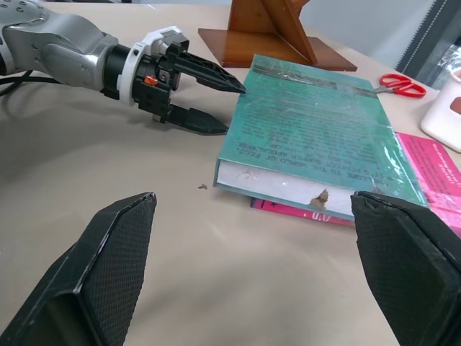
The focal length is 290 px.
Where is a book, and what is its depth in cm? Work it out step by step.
Pixel: (311, 140)
Endpoints: (233, 120), (407, 161)
Span in pixels = √((407 - 233)² + (161 - 120)²) = 179 px
Actual span ≈ 16.0 cm
Depth = focal length × actual span / span in pixels = 290 × 16.0 / 179 = 25.9 cm
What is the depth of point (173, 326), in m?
0.169
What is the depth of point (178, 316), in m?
0.175
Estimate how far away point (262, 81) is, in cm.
33.0
